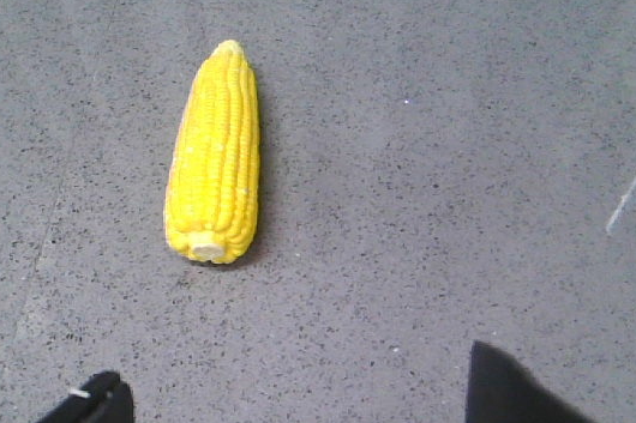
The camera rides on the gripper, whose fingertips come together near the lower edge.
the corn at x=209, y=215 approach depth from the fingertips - 19.6 cm
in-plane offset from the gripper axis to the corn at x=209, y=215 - Left: 4.8 cm, then down: 2.1 cm
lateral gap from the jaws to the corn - Left: 4.8 cm
